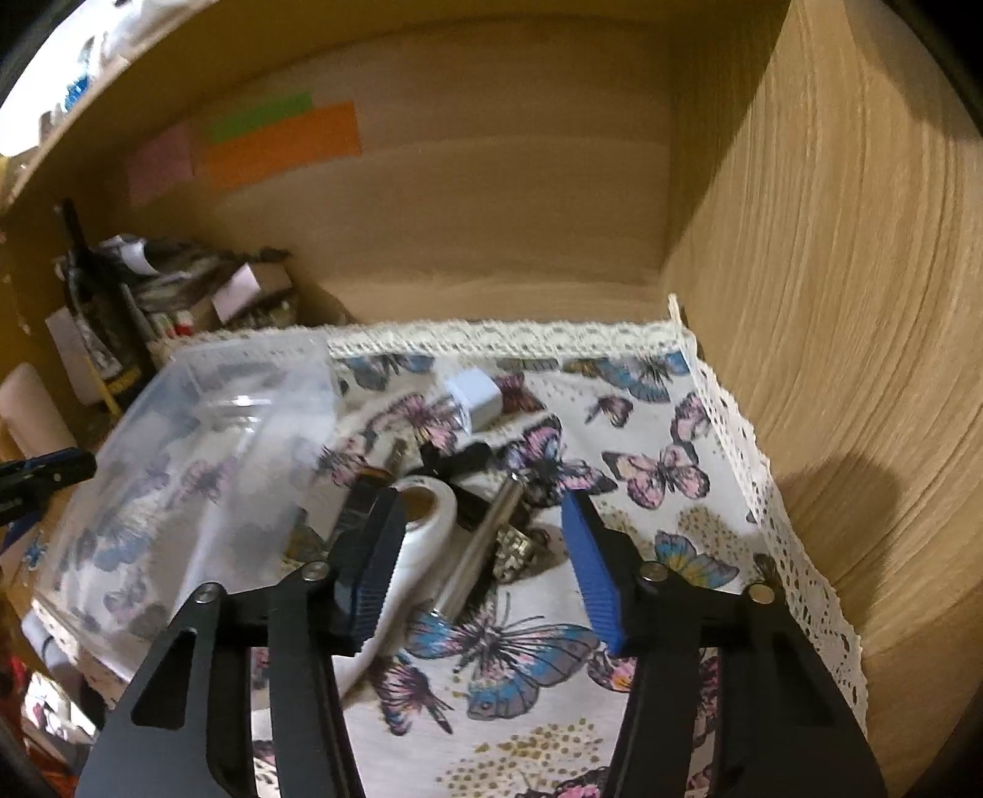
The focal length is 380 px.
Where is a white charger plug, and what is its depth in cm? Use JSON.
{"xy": [473, 396], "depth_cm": 26.1}
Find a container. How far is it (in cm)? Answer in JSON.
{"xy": [203, 455], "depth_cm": 26.9}
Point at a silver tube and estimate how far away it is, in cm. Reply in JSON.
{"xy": [486, 541], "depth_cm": 20.0}
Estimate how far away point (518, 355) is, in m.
0.348
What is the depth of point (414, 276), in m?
0.404
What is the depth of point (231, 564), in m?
0.194
